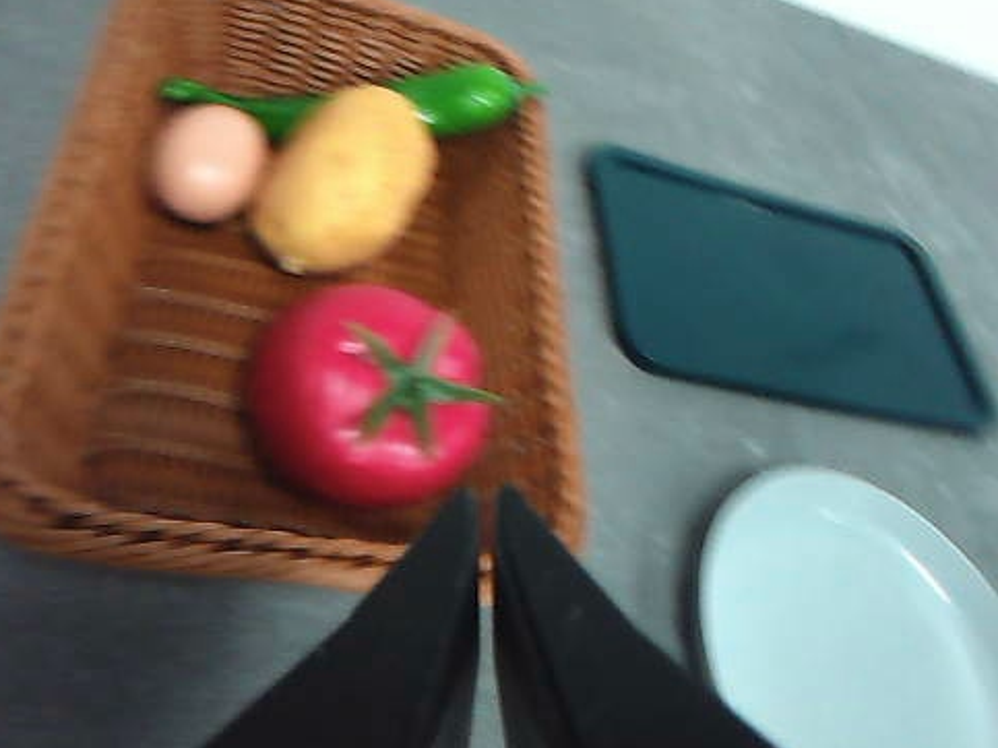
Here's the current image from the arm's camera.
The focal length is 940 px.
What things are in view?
Basket, tomato, green pepper, yellow potato-like item, egg-like item, dark tray, pale plate, gripper
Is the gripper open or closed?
The gripper is closed or very nearly closed, with its fingertips close together.
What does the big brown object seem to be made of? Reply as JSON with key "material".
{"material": "woven wicker"}
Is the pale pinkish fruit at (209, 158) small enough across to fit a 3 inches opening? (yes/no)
Yes.
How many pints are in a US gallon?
8 pints
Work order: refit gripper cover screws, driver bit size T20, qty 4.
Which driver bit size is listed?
The listed driver bit size is T20.
